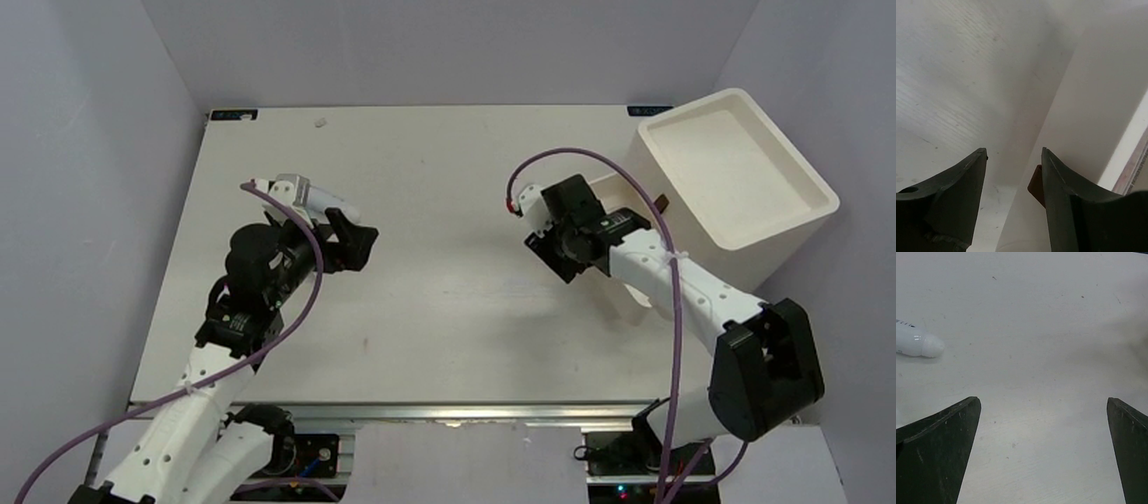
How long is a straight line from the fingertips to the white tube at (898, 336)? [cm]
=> 27.0 centimetres.
